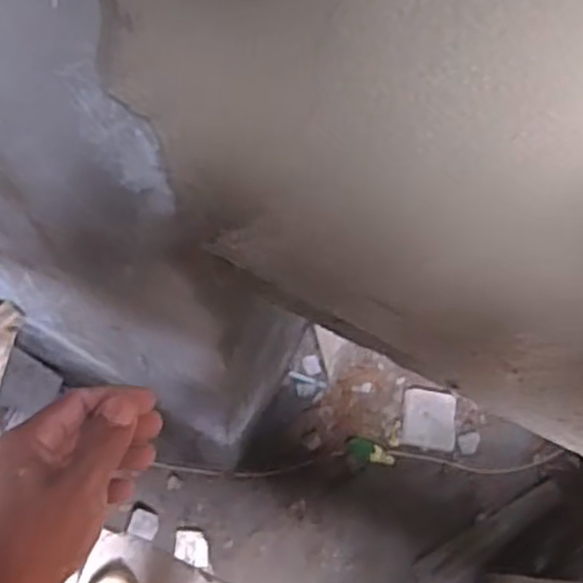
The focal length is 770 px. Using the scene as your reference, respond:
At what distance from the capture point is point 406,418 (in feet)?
8.817

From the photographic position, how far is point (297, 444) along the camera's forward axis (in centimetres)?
265.7

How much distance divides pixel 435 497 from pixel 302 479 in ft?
1.507

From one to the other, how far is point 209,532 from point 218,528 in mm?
32

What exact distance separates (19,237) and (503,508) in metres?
2.105

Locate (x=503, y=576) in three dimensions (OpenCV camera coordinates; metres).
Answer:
(0.685, 0.926, 2.527)

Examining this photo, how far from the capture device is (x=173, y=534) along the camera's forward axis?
2.491m

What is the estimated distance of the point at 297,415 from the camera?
266.7 centimetres

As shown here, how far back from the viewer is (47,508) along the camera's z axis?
1.249ft

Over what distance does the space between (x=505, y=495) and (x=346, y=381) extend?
2.118 feet

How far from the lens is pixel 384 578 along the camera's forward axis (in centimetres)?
262.7

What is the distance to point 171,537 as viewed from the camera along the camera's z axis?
2485 mm

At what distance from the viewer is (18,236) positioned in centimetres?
94.9

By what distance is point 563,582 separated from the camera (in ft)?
7.623

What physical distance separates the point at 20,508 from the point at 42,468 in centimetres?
2.2

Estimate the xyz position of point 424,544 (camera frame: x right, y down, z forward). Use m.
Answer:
(0.452, 0.863, 2.637)

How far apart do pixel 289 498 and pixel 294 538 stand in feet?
0.451

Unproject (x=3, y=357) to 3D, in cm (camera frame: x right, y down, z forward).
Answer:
(-55.6, 12.7, 145.8)
